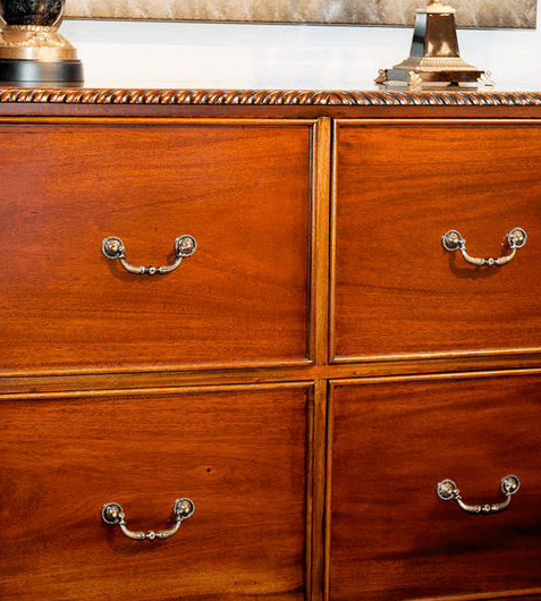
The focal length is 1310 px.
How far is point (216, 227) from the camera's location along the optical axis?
1607 mm

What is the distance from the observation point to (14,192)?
5.02 ft

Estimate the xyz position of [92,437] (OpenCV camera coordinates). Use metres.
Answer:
(-0.22, 0.17, 1.60)

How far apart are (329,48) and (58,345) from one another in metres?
0.87

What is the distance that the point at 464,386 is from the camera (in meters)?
1.73

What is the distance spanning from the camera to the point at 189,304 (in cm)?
161

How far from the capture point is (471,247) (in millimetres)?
1708

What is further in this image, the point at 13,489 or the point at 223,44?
the point at 223,44

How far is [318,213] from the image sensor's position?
1638mm

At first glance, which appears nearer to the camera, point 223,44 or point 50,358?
point 50,358

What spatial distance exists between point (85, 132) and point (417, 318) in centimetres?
49

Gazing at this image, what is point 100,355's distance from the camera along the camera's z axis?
62.5 inches

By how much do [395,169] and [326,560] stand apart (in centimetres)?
52

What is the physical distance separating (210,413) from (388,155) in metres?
0.40

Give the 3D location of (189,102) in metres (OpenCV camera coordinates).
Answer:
(-0.10, -0.24, 1.57)

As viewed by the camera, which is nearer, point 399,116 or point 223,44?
point 399,116

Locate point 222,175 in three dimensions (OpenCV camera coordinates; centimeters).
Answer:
(-6, -15, 160)

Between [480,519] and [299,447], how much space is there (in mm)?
282

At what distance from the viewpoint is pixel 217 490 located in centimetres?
166

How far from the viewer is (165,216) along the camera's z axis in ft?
5.21

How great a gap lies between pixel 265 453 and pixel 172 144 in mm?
408
